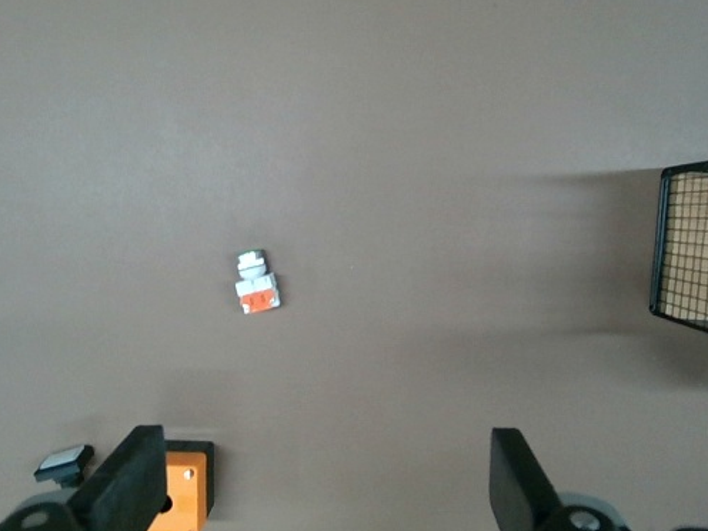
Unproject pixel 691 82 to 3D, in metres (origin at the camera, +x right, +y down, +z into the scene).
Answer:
(0.354, -0.192, 0.565)

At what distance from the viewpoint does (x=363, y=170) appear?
58.3 centimetres

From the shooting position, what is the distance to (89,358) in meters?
0.609

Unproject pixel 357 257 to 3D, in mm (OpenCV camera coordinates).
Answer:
(4, -9, 592)

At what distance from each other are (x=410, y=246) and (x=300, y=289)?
126mm

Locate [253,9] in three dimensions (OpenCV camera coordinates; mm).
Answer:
(-105, -267, 568)

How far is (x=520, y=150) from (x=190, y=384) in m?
0.435

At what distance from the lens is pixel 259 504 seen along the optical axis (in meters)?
0.622

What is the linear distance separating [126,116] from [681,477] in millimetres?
720

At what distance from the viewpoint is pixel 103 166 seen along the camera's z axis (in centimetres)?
58.8

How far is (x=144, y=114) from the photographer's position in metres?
0.582

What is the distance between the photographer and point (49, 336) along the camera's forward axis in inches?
23.89

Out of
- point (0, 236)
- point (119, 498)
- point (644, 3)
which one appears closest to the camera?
point (119, 498)

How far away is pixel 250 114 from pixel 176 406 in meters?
0.326

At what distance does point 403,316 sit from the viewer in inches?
23.50

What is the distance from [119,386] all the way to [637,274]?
575 millimetres

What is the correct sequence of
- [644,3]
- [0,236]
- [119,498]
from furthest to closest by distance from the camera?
[0,236] → [644,3] → [119,498]

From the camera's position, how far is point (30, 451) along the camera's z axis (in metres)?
0.619

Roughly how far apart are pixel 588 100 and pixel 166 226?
466mm

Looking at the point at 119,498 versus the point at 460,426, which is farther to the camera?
the point at 460,426

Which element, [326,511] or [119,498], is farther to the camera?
[326,511]

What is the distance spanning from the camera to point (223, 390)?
0.611 m
